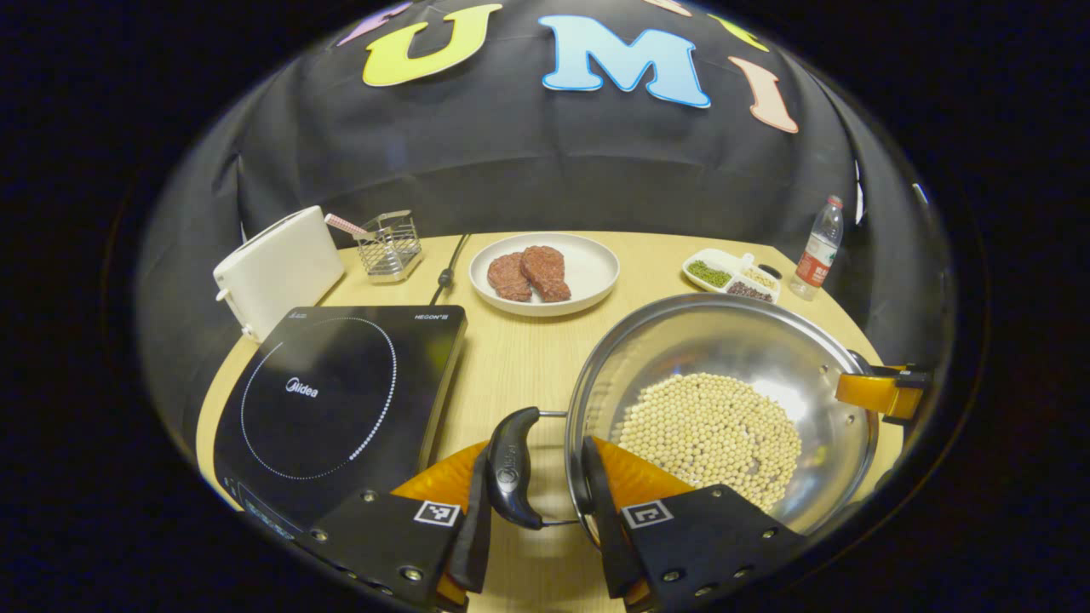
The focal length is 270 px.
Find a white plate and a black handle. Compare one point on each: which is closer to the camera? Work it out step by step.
White plate: pixel (592, 265), depth ≈ 41.0 cm
Black handle: pixel (508, 454), depth ≈ 11.2 cm
Comparison: 11.2 < 41.0
Closer: black handle
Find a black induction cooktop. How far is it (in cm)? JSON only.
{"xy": [330, 418], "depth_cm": 14.7}
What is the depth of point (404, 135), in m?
0.396
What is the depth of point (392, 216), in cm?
39.7
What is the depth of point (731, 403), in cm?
19.5
